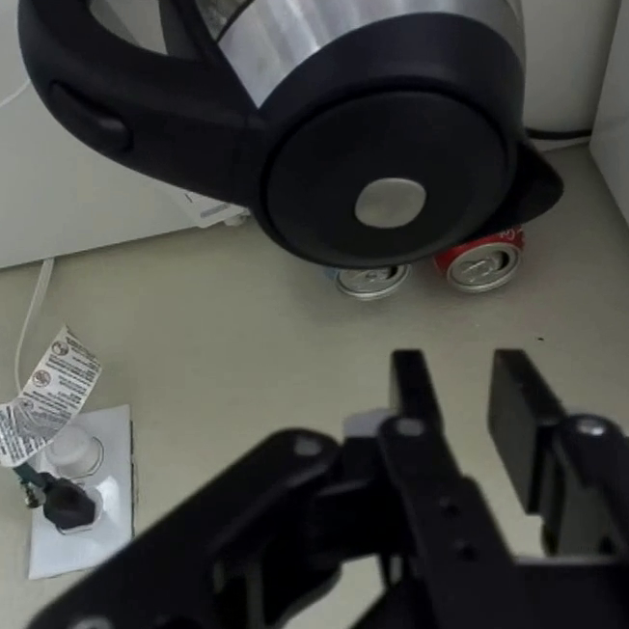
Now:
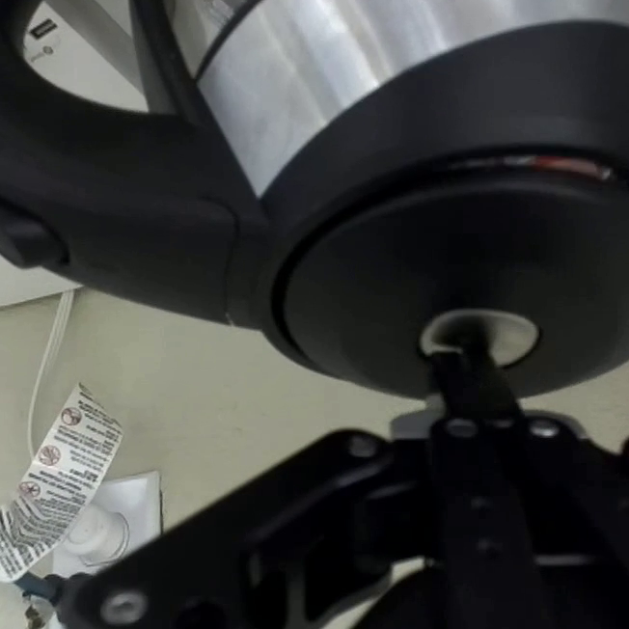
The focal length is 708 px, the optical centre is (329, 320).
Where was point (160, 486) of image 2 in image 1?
[131, 417]
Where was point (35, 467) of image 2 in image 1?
[29, 387]
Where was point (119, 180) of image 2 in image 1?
[170, 93]
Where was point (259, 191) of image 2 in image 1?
[258, 103]
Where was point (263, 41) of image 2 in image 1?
[262, 17]
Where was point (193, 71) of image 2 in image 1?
[215, 36]
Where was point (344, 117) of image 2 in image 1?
[310, 59]
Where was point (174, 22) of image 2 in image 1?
[200, 9]
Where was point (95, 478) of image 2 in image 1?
[78, 401]
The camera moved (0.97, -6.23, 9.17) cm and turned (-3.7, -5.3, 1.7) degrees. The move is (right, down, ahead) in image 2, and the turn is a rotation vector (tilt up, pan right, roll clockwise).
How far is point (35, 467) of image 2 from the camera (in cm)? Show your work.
In image 1: (29, 387)
Lens distortion: small
Without the rotation = (29, 387) rotated by (3.7, 5.3, -1.7) degrees = (106, 347)
Parallax in y = 347 − 467 = -120 px
Pixels from centre = 347 − 320 = 27 px
Depth = (focal length × move down − pixels from centre × move ahead) ÷ parallax = (708 × (-6.23) − 27 × 9.17) ÷ (-120) = (-4410.84 − 247.59) ÷ (-120) = -4658.43 ÷ (-120) = 38.8 cm
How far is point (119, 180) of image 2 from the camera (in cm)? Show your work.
In image 1: (170, 93)
Lens distortion: small
Without the rotation = (170, 93) rotated by (3.7, 5.3, -1.7) degrees = (227, 50)
Parallax in y = 50 − 180 = -130 px
Pixels from centre = 50 − 320 = -270 px
Depth = (focal length × move down − pixels from centre × move ahead) ÷ parallax = (708 × (-6.23) − (-270) × 9.17) ÷ (-130) = (-4410.84 − (-2475.9)) ÷ (-130) = -1934.94 ÷ (-130) = 14.9 cm
